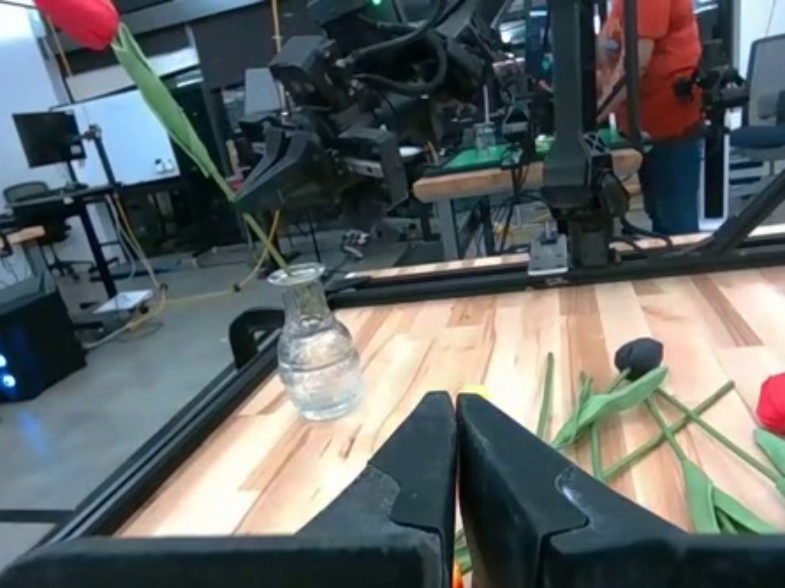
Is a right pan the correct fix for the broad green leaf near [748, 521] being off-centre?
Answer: yes
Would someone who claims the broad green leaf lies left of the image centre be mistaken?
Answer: yes
